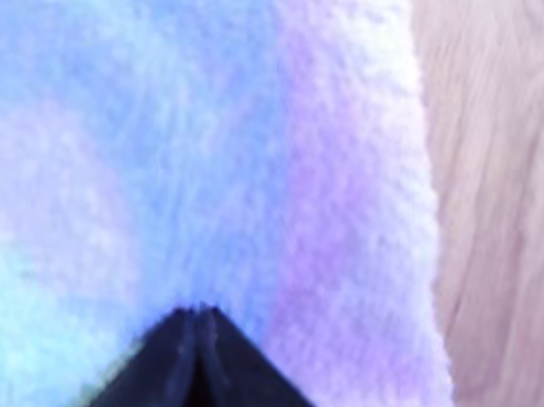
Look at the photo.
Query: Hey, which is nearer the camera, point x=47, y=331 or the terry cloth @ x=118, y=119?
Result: The closer one is point x=47, y=331.
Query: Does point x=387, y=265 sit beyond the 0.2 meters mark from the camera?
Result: No
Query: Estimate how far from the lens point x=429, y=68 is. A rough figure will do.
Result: Around 0.19 meters.
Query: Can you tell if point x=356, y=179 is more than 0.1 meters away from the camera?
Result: Yes
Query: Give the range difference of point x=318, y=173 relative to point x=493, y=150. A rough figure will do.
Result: Estimated -0.03 meters.
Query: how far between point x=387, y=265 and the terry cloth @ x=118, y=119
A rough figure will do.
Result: Best guess: 0.05 meters.
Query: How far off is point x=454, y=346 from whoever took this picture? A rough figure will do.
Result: The depth is 0.16 meters.
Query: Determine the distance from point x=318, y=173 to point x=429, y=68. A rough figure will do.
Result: About 0.05 meters.
